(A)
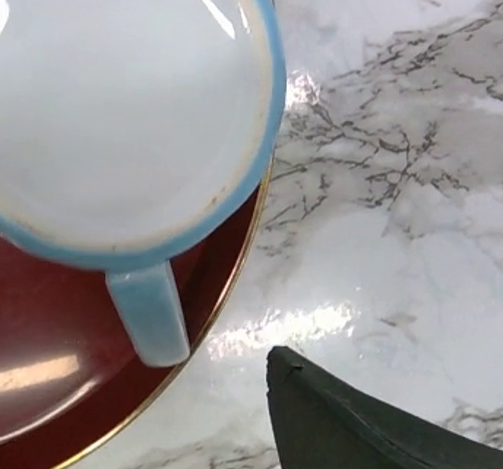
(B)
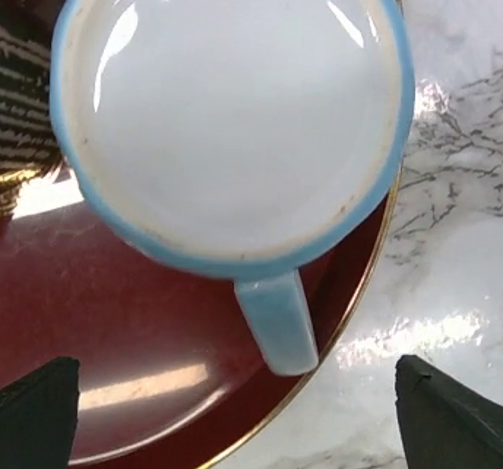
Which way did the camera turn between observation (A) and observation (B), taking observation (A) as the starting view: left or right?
Left.
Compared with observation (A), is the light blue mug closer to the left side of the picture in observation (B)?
No.
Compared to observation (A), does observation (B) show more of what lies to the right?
No.
